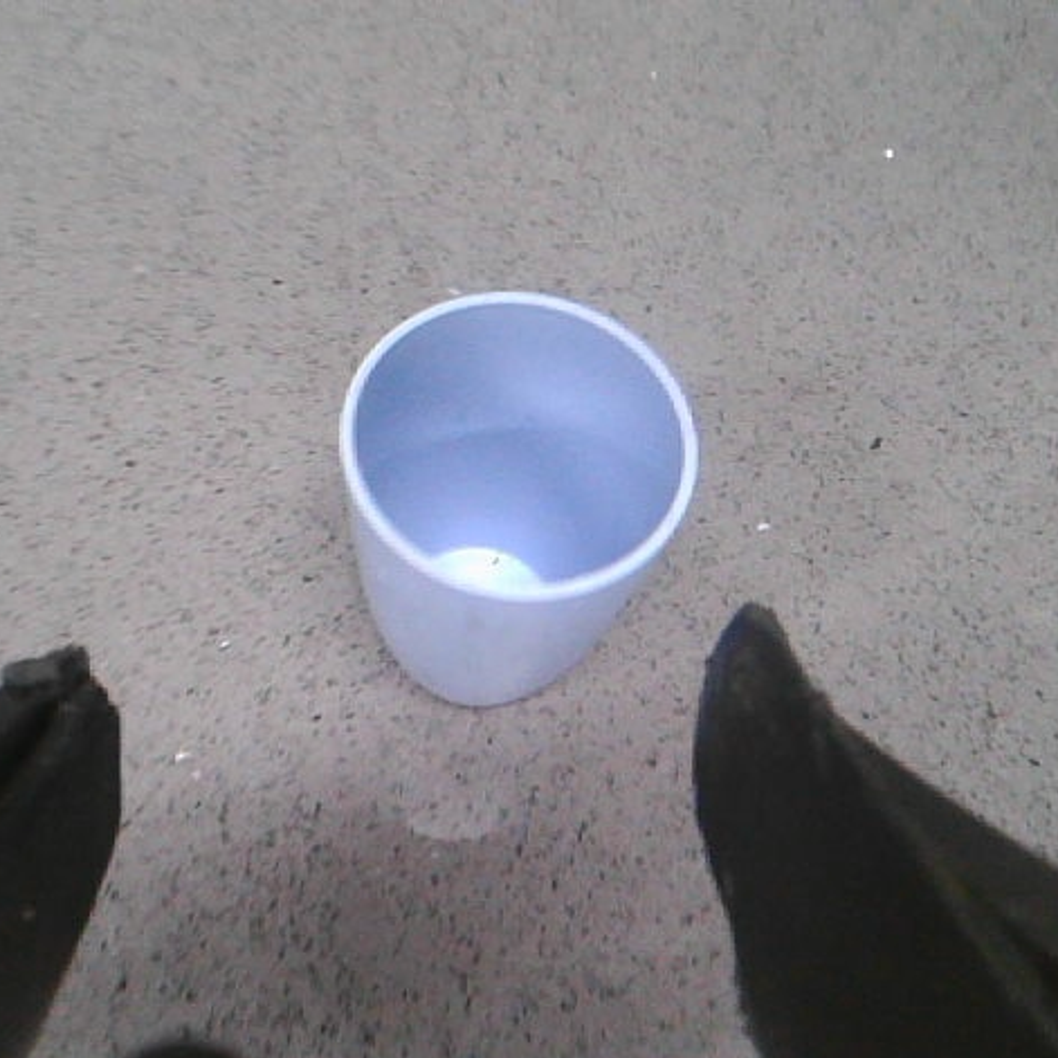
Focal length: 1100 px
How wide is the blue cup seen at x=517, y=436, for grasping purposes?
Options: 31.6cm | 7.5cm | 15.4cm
7.5cm
